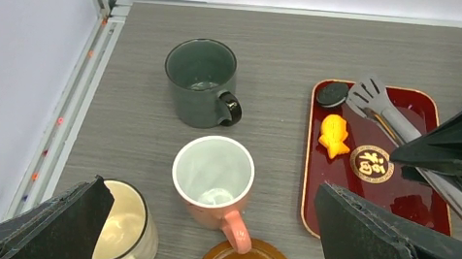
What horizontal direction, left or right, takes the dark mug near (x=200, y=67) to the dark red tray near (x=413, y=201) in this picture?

right

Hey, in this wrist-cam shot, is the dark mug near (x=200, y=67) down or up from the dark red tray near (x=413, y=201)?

up

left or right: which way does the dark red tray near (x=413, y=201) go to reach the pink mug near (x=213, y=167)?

left

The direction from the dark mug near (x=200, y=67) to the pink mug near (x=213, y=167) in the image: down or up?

down

